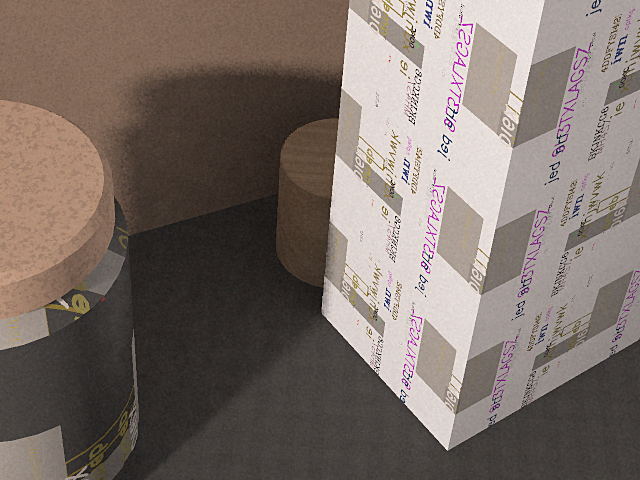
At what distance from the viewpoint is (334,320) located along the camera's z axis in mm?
427

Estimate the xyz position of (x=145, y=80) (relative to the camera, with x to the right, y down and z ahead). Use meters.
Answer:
(-0.054, -0.049, 0.411)

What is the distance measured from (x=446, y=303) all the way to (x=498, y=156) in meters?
0.060

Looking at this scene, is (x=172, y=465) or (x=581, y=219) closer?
(x=581, y=219)

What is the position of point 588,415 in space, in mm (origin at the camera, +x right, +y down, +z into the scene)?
(83, 54, 411)

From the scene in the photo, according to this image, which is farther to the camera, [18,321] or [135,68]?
[135,68]

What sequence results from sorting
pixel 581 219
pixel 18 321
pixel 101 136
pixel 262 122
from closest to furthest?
1. pixel 18 321
2. pixel 581 219
3. pixel 101 136
4. pixel 262 122

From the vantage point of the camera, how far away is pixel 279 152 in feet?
1.507

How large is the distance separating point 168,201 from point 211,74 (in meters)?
0.052

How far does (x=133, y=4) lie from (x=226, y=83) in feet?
0.159

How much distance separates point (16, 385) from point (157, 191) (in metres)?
0.141

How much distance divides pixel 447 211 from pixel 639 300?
3.84 inches

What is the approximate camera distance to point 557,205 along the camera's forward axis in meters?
0.343

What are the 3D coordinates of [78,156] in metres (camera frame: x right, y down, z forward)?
(-0.059, -0.020, 0.324)

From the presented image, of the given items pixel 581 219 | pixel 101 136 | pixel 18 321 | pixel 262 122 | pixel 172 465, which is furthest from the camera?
pixel 262 122

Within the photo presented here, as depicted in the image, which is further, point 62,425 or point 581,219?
point 581,219

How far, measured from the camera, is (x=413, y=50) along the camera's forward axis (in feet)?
1.086

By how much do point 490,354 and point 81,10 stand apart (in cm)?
15.3

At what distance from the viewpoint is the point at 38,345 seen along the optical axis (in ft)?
1.017

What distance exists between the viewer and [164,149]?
434 mm

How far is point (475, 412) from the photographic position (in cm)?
39.2

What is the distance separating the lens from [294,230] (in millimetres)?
431

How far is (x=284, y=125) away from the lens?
1.481 feet
